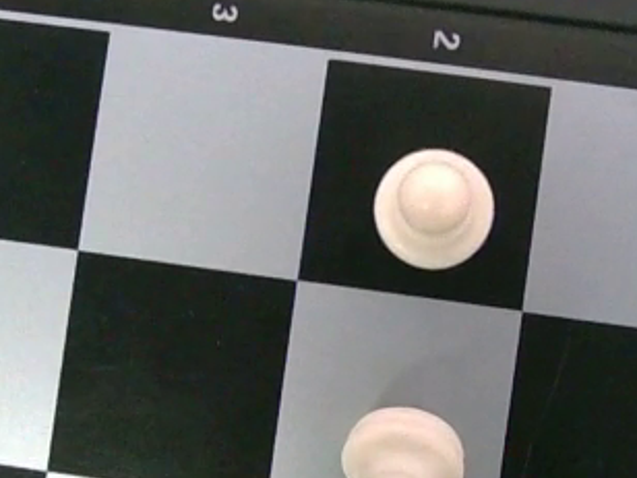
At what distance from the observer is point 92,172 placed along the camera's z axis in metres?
0.118

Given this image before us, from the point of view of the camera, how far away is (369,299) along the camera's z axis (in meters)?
0.113

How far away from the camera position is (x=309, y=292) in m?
0.113

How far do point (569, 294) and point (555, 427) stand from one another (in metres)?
0.018

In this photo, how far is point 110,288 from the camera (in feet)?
0.381

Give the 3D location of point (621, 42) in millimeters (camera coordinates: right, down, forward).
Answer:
(43, -28, 112)

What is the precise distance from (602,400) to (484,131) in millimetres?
41

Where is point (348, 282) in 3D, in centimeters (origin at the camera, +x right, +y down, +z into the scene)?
(0.4, 0.6, 11.3)

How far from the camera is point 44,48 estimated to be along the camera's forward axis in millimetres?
119

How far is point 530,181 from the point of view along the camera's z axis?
0.366 feet

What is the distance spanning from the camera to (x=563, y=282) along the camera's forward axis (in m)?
0.110

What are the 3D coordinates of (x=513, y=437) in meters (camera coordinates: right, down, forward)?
(0.027, 0.028, 0.109)

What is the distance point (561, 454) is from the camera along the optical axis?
109 millimetres

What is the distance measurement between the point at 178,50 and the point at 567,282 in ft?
0.210

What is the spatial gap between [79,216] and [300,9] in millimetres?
43

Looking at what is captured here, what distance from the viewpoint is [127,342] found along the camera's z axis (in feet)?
0.379

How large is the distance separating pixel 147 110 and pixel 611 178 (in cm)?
6.6

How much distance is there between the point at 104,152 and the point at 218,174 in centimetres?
1.7
